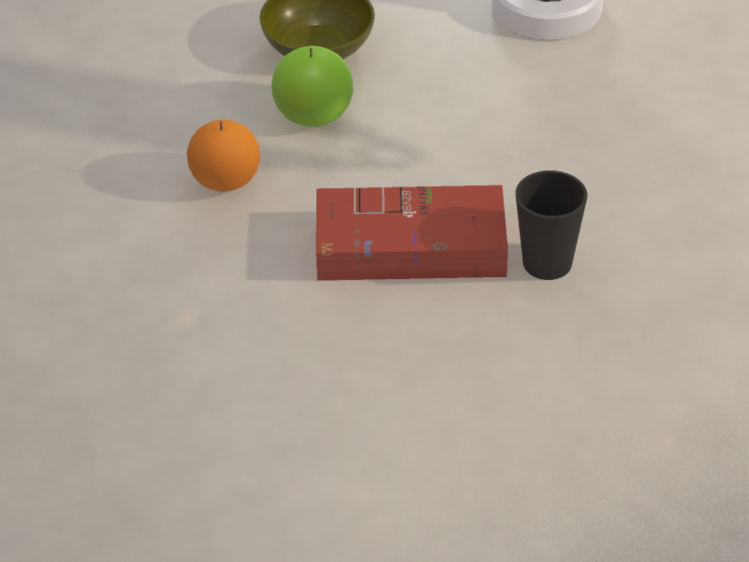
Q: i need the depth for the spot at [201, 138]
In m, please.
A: Somewhere near 2.13 m.
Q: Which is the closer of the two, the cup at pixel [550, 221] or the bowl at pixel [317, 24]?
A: It looks like the cup is nearer.
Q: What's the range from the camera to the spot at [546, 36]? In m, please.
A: The depth is 2.33 m.
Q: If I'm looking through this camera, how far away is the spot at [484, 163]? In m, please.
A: That's 2.20 m.
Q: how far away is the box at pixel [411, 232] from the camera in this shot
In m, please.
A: I'd say 2.07 m.
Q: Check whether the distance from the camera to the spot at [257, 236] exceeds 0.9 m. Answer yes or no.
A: yes
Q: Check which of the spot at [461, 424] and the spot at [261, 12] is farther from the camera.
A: The farther one is the spot at [261, 12].
